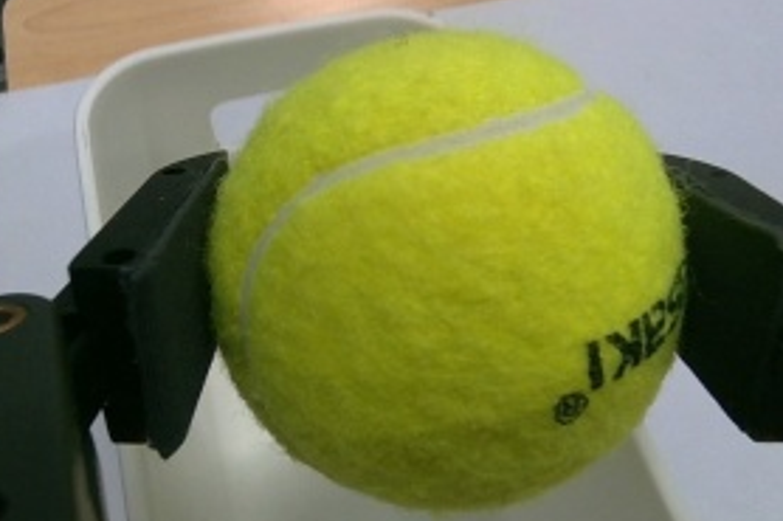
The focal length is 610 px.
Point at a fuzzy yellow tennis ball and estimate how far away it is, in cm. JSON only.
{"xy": [443, 260], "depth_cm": 7.0}
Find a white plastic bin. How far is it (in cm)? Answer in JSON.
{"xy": [102, 122], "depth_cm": 15.0}
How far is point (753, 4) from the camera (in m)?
0.319
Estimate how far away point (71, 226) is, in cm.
23.8
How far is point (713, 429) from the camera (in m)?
0.212
